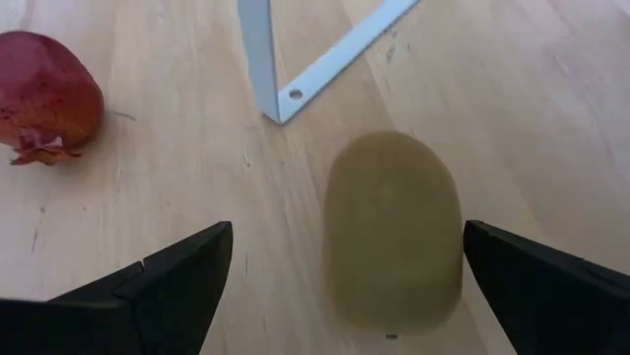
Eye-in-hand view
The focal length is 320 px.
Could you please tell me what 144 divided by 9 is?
144 divided by 9 is 16.
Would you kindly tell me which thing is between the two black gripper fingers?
A rounded olive-brown object
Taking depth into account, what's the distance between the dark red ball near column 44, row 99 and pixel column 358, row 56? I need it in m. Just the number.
0.150
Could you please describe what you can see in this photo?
A red pomegranate-like fruit, a pale angled metal piece with a hole in it, and a blurry, rounded olive-brown object are on a light wooden surface. Two black gripper fingers reach in from the bottom corners, on either side of the olive-brown object.
